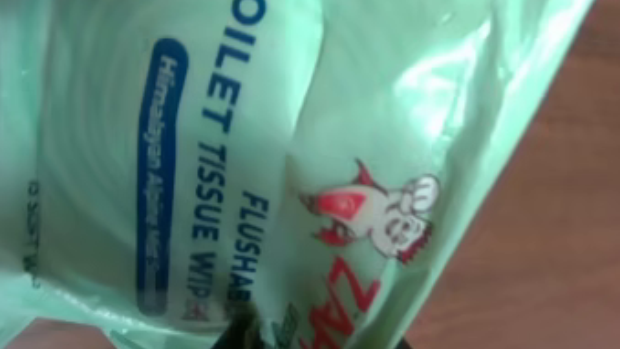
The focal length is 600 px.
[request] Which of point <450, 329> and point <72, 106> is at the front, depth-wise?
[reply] Point <72, 106>.
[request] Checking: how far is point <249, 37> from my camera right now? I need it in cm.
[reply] 7.4 cm.
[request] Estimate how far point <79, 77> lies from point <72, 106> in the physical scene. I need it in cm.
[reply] 0.5 cm.
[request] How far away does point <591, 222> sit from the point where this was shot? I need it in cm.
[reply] 22.3 cm.
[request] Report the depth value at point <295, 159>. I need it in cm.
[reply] 7.9 cm.
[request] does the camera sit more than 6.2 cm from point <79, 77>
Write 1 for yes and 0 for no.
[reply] 1
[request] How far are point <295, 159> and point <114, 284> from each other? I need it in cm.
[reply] 4.0 cm.
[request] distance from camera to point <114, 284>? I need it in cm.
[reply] 9.7 cm.
